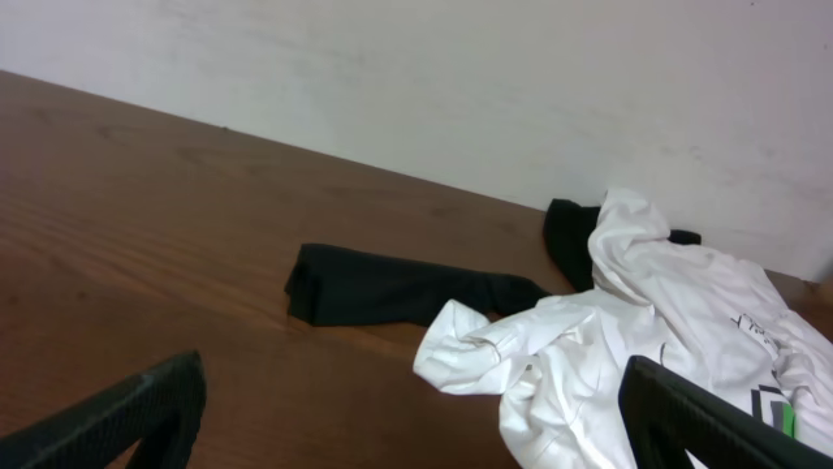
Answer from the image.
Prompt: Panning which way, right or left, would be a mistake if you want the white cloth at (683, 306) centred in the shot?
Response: Left

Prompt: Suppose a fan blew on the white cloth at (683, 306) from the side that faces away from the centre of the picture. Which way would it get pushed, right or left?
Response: Left

